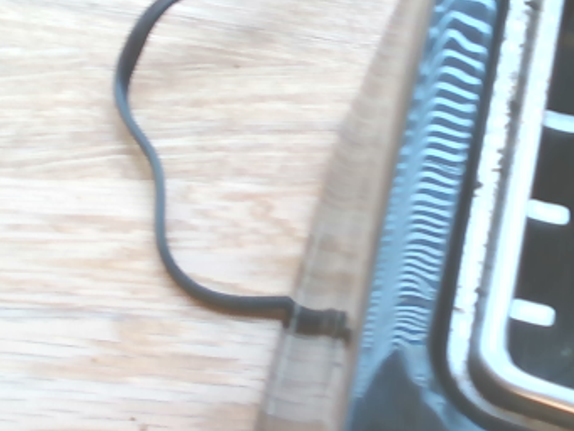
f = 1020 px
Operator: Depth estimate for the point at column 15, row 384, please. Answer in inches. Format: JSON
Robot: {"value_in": 12.5}
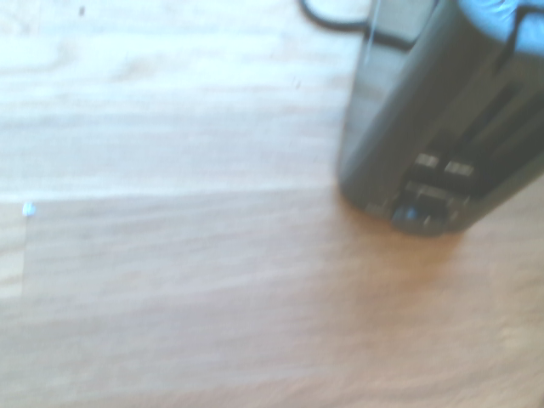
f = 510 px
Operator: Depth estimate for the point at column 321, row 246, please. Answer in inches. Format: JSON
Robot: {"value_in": 11.6}
